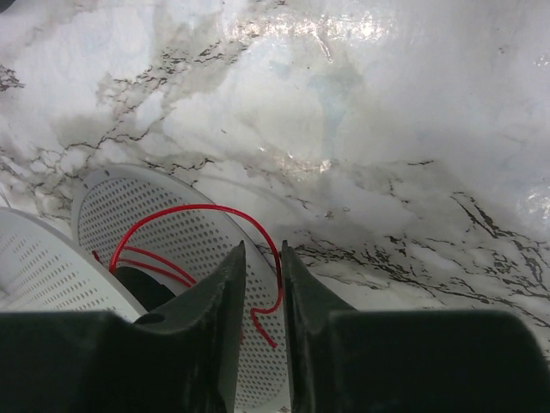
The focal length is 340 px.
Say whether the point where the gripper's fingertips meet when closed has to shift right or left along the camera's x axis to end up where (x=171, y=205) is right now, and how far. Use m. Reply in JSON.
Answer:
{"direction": "left", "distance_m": 0.054}

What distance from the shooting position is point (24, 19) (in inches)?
7.32

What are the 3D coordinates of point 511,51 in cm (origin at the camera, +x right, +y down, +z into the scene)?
(6.5, -4.3, 9.2)

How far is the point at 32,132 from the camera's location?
0.761 feet

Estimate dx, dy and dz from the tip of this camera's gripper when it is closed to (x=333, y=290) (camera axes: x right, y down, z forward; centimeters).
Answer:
(3.2, 1.9, 1.0)

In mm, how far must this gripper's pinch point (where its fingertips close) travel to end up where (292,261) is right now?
29

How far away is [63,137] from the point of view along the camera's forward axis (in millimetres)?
216

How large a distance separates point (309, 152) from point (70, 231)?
0.224 meters

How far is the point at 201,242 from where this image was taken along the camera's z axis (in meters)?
0.191

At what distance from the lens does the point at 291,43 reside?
0.395 feet

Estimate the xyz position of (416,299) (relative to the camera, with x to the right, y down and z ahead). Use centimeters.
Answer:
(5.8, 3.8, 14.0)

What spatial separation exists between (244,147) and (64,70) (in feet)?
0.405

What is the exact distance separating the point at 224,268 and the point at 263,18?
91 millimetres

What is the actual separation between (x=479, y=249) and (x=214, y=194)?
118mm

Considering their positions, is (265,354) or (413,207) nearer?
(413,207)

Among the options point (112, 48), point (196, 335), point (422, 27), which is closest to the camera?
point (196, 335)

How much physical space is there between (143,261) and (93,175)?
6.5cm

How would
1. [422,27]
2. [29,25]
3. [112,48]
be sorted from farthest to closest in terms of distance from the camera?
[29,25] > [112,48] > [422,27]

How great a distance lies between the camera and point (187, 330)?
0.211 feet

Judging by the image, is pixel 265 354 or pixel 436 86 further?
pixel 265 354

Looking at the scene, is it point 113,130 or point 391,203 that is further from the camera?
point 113,130

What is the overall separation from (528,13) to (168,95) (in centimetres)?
13.7

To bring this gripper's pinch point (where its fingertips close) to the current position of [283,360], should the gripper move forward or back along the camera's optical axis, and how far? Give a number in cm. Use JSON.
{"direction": "forward", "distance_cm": 5.1}

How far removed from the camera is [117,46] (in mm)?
161

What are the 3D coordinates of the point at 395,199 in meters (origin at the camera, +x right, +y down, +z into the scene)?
(0.044, -0.003, 0.126)

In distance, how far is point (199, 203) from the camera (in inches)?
7.04

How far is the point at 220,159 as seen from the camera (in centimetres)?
15.9
